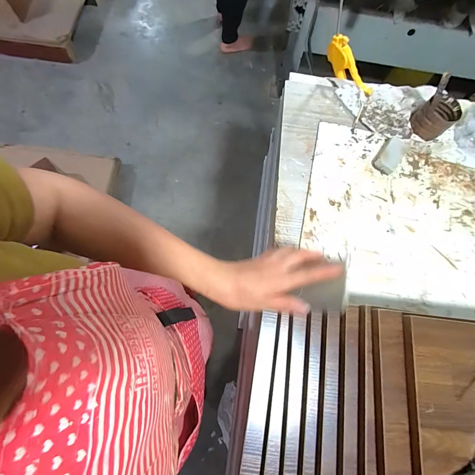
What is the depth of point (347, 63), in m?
0.530
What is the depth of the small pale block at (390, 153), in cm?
48.5
